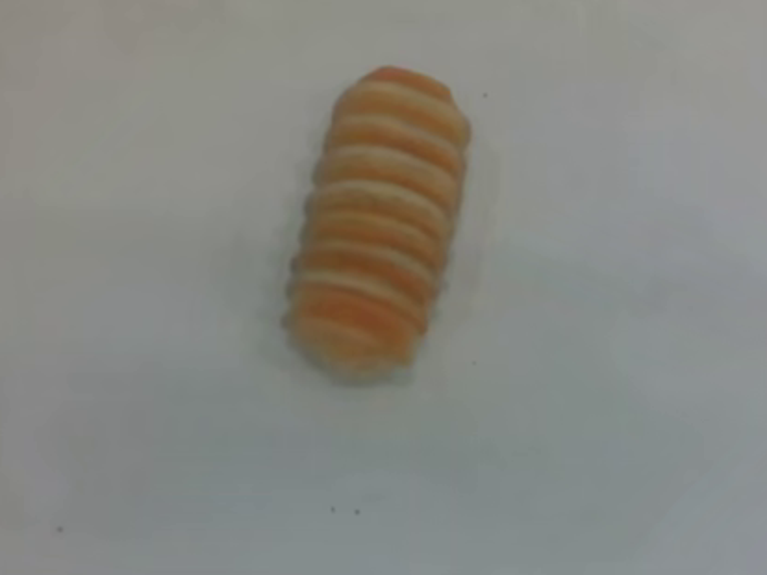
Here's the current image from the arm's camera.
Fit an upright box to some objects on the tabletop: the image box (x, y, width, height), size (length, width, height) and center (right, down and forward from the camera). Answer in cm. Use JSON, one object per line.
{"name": "orange ridged bread roll", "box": [287, 67, 184, 311], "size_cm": [14.0, 5.9, 4.3], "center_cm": [0.0, -2.4, 48.4]}

